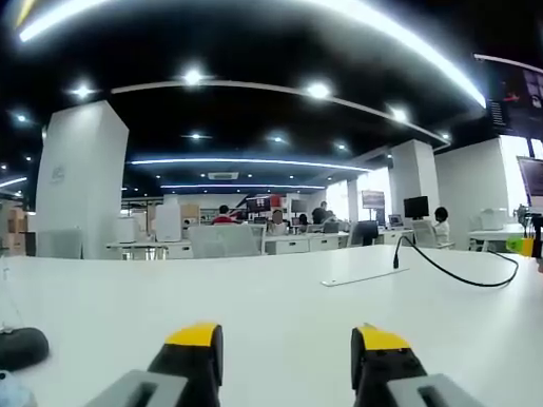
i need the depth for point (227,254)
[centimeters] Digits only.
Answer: 122.0
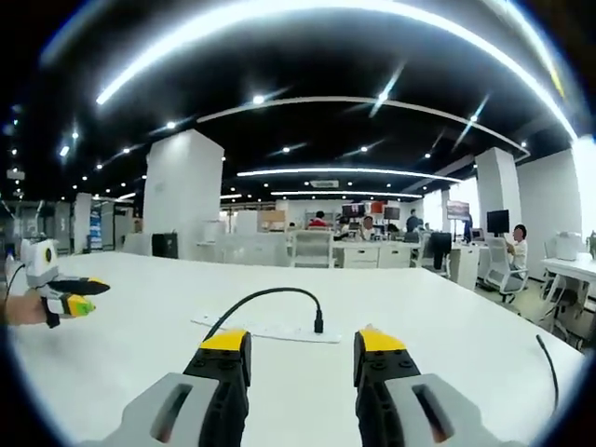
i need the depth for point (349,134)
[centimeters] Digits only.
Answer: 357.8
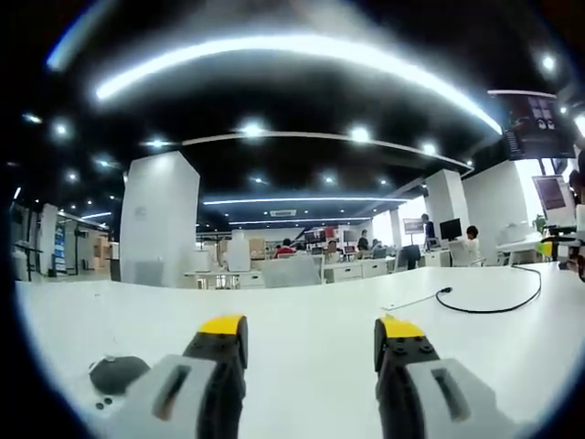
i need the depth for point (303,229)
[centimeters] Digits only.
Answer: 560.8
